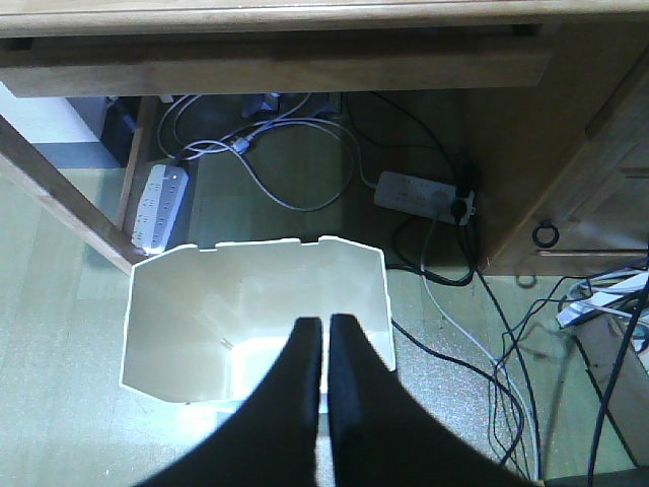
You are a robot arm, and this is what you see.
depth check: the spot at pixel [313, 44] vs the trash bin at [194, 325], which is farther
I think the trash bin at [194, 325].
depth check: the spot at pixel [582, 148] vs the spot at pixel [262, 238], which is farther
I think the spot at pixel [262, 238].
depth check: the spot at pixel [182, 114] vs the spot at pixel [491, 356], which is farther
I think the spot at pixel [182, 114].
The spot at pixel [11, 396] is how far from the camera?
Around 999 mm.
